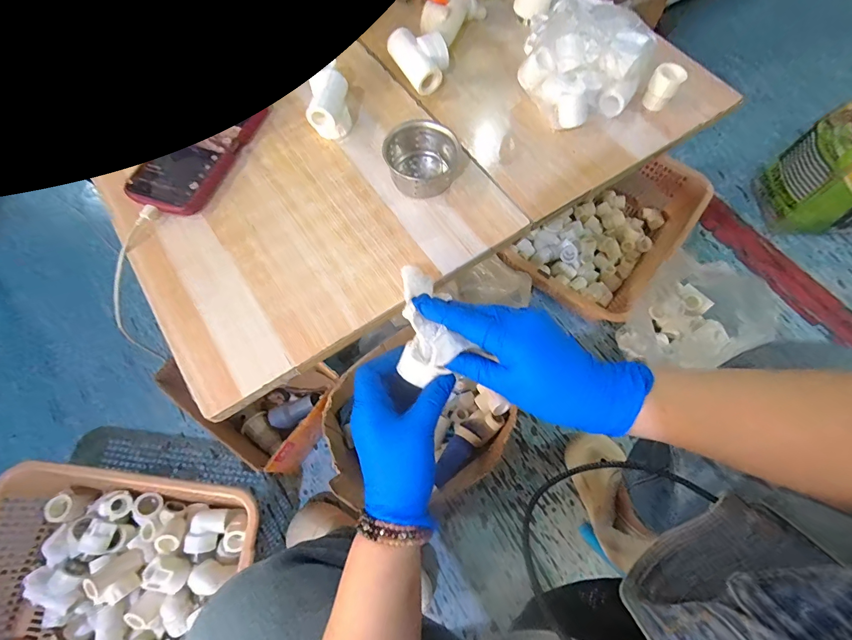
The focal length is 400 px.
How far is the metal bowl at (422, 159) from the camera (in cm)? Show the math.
Opposite edges: (382, 157), (464, 157)
Physical span ≈ 8.4 cm
Span in the image = 464 - 382 = 82 px
Depth = focal length · physical span / span in the image = 400 · 8.4 / 82 = 41.0 cm
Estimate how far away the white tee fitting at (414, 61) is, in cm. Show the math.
Opposite edges: (424, 34), (424, 96)
Physical span ≈ 7.1 cm
Span in the image = 96 - 34 = 62 px
Depth = focal length · physical span / span in the image = 400 · 7.1 / 62 = 45.8 cm
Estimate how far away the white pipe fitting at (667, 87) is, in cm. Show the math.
Opposite edges: (678, 64), (644, 108)
Physical span ≈ 6.3 cm
Span in the image = √((678 - 644)² + (108 - 64)²) = 56 px
Depth = focal length · physical span / span in the image = 400 · 6.3 / 56 = 45.0 cm
